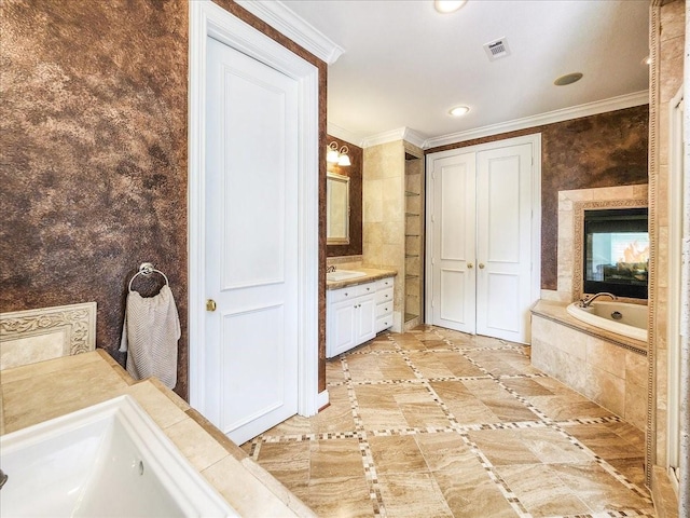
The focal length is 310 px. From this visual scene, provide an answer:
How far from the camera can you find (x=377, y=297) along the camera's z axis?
3.68m

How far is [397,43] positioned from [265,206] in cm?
144

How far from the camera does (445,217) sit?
164 inches

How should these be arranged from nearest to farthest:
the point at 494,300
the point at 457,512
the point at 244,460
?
the point at 244,460
the point at 457,512
the point at 494,300

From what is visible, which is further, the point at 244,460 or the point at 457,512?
the point at 457,512

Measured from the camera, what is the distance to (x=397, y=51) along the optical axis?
2.21m

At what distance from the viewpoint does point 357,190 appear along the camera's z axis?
4.14m

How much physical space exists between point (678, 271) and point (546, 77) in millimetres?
2027

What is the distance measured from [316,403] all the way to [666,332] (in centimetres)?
193

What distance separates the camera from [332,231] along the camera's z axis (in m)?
3.74

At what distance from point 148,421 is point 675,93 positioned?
7.53 ft

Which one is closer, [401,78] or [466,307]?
[401,78]

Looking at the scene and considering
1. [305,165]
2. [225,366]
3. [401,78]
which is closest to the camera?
[225,366]

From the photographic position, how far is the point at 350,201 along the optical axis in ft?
13.2

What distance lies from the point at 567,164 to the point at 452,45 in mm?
2046

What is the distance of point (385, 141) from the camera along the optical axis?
3.96 m

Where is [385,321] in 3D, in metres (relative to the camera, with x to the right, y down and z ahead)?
(0.50, 0.77, 3.86)

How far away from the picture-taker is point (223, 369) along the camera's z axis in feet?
5.61

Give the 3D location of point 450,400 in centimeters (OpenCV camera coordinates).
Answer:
(80, 108, 235)

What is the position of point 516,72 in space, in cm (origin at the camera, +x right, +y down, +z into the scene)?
(139, -150, 250)

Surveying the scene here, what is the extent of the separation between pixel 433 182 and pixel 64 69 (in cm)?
389

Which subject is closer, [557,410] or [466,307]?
[557,410]

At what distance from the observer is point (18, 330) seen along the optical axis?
3.29ft
